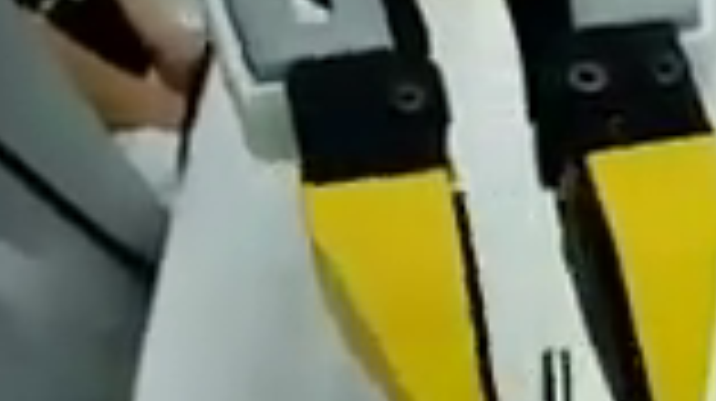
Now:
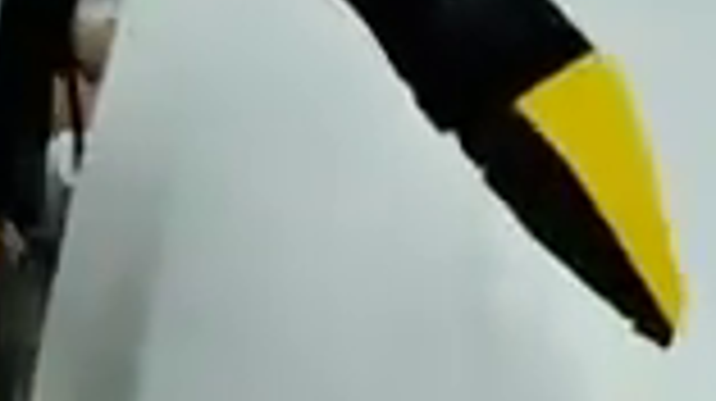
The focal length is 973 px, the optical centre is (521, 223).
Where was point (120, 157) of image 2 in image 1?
[212, 189]
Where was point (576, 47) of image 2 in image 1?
moved
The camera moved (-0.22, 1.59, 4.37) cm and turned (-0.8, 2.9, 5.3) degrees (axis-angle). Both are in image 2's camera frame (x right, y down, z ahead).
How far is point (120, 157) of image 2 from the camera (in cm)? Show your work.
In image 1: (212, 189)
Lens distortion: too large to triangulate
Estimated depth ≈ 30.5 cm
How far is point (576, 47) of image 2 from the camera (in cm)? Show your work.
In image 1: it moved, so can't triangulate
Estimated depth ≈ 16.6 cm
